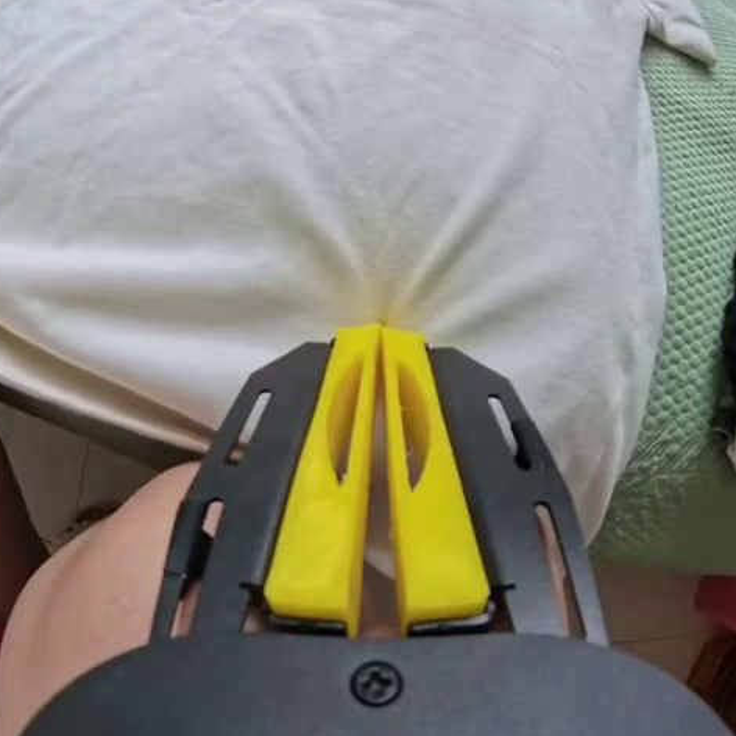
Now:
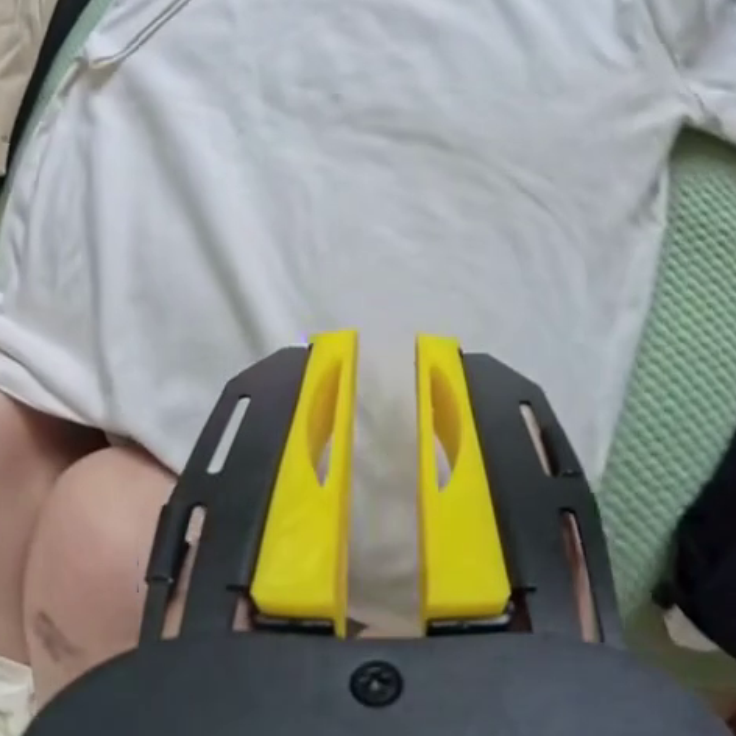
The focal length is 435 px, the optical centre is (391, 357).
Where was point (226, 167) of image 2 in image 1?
[208, 21]
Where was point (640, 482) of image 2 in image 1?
[683, 302]
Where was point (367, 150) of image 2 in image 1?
[372, 10]
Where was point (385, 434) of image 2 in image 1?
[438, 265]
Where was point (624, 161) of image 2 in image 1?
[602, 44]
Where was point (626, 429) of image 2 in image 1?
[660, 252]
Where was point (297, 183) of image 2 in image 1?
[297, 31]
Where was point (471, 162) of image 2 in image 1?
[477, 28]
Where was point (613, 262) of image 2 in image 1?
[613, 116]
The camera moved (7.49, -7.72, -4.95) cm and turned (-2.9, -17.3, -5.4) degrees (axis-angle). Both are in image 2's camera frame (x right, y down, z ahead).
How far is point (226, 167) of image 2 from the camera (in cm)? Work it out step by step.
Same point in image 1: (208, 21)
Lens distortion: too large to triangulate
Estimated depth: about 23.4 cm
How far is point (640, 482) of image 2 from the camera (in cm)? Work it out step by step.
Same point in image 1: (683, 302)
Lens distortion: too large to triangulate
Estimated depth: about 18.1 cm
